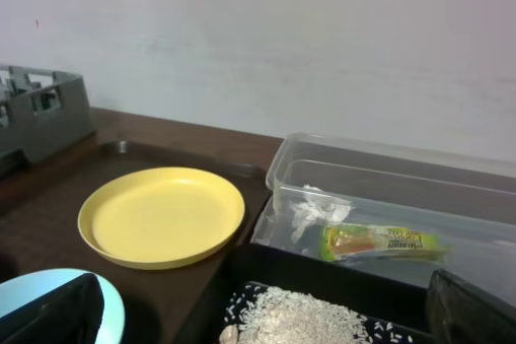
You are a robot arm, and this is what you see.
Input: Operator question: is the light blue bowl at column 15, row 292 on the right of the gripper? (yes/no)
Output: no
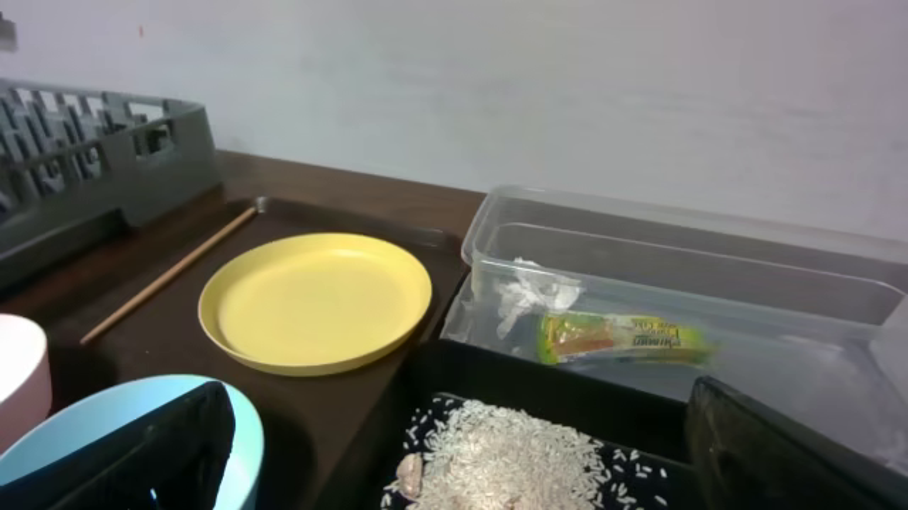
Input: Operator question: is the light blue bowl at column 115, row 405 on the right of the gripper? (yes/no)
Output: no
